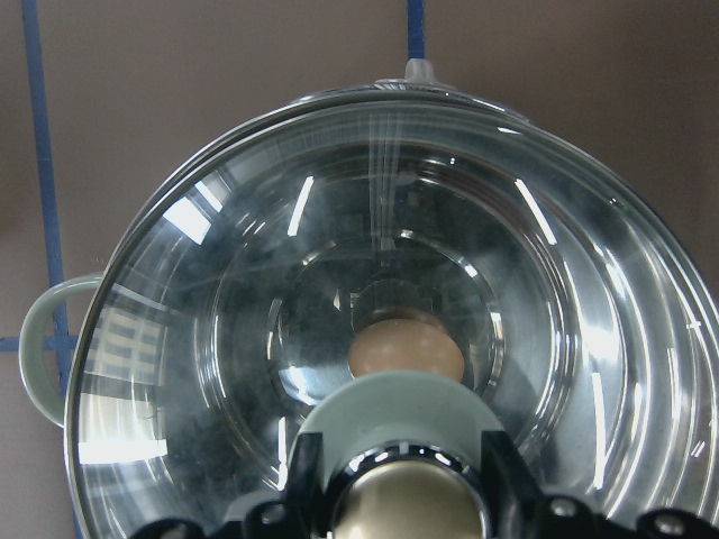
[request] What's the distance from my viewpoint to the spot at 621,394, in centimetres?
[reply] 21.1
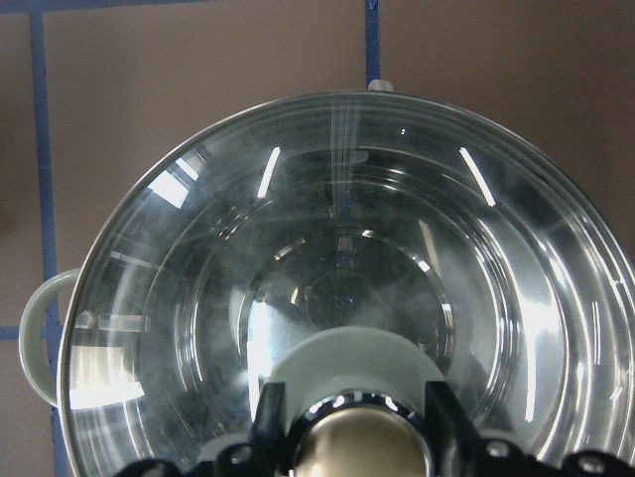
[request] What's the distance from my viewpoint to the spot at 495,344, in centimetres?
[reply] 24.3
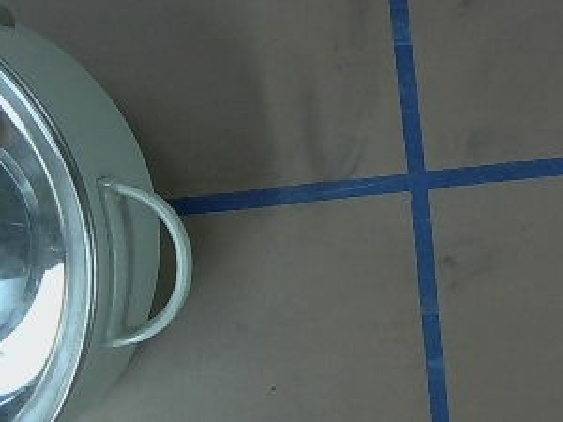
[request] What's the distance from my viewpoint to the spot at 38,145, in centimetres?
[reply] 36.0
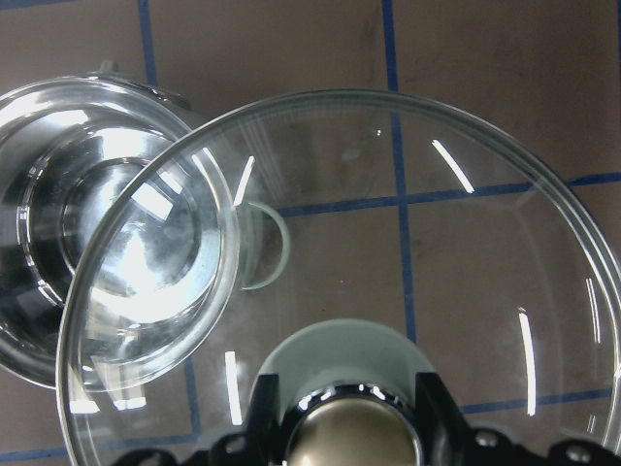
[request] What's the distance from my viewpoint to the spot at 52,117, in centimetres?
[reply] 35.2
